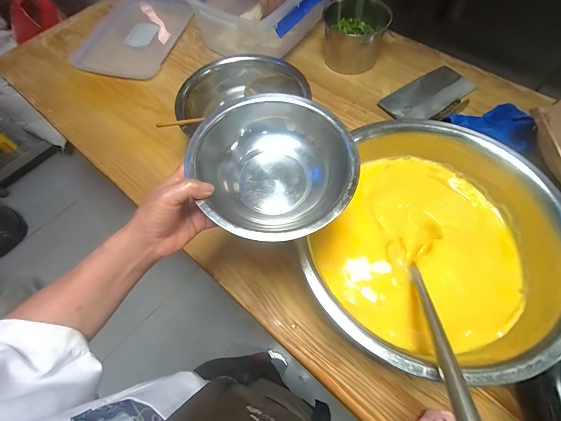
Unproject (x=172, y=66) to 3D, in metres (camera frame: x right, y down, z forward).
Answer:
(-0.311, -0.414, 0.837)

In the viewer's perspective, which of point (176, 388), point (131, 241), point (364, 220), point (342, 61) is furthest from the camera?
point (342, 61)

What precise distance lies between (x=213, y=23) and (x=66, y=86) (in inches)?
18.03

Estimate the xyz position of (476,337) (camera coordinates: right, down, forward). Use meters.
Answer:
(0.273, 0.177, 0.404)

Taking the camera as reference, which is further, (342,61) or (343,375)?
(342,61)

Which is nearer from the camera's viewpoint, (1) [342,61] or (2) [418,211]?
(2) [418,211]

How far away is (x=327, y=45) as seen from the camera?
0.75 meters

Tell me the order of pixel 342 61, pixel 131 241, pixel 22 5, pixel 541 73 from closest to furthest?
pixel 131 241 → pixel 342 61 → pixel 541 73 → pixel 22 5

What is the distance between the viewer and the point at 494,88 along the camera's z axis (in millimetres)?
707

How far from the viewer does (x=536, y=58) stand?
121.1 centimetres

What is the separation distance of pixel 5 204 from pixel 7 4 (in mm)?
1058

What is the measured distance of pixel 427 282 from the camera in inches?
18.18

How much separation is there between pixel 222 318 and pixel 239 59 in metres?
1.05

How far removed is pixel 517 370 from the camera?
32.5 centimetres

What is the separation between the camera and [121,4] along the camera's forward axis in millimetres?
956

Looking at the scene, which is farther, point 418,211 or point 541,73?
point 541,73

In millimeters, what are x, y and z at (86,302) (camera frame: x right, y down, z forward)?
(-199, 95, 298)

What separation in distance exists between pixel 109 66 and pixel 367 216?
83.7 cm

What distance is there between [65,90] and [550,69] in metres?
1.76

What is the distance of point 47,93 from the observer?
2.706ft

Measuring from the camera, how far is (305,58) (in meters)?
0.80

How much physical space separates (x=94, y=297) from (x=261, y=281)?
26.7 centimetres

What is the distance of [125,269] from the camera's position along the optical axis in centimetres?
30.4
